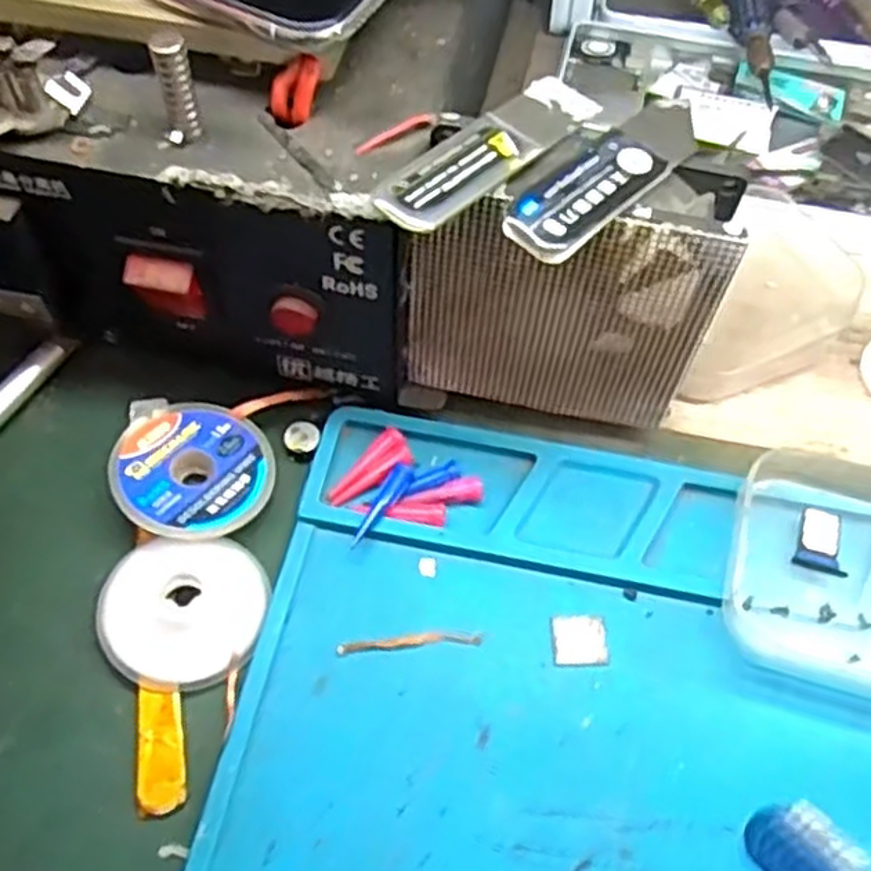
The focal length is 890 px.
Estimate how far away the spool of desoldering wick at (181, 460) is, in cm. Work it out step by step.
Opposite edges: (106, 469), (276, 469)
Actual size across the line of sight: about 5.0 cm
Apparent size = 276 - 106 = 170 px
Distance = focal length * actual size / apparent size = 890 * 5.0 / 170 = 26.2 cm
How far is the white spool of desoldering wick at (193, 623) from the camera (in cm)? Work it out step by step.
Opposite edges: (95, 609), (267, 609)
Actual size across the line of sight: about 4.6 cm
Apparent size = 267 - 95 = 172 px
Distance = focal length * actual size / apparent size = 890 * 4.6 / 172 = 23.8 cm
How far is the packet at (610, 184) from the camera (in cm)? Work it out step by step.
Opposite edges: (520, 247), (688, 108)
Actual size across the line of sight: about 5.2 cm
Apparent size = sqrt((688 - 520)^2 + (247 - 108)^2) = 218 px
Distance = focal length * actual size / apparent size = 890 * 5.2 / 218 = 21.2 cm
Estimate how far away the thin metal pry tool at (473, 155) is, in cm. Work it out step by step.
Opposite edges: (387, 219), (578, 91)
Actual size across the line of sight: about 5.5 cm
Apparent size = sqrt((578 - 387)^2 + (219 - 91)^2) = 230 px
Distance = focal length * actual size / apparent size = 890 * 5.5 / 230 = 21.3 cm
